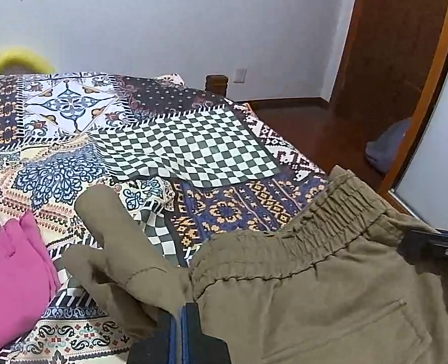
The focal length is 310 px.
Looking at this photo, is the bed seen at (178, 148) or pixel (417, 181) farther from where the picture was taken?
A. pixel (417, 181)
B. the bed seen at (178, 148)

A. pixel (417, 181)

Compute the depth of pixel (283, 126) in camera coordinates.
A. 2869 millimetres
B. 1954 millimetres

B. 1954 millimetres

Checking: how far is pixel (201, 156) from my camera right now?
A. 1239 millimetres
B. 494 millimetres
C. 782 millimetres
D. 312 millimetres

B. 494 millimetres

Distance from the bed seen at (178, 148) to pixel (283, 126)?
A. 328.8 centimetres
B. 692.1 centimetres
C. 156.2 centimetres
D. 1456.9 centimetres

C. 156.2 centimetres

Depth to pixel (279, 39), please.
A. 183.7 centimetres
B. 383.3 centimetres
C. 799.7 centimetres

A. 183.7 centimetres

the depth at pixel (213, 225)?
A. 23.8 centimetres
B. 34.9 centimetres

B. 34.9 centimetres

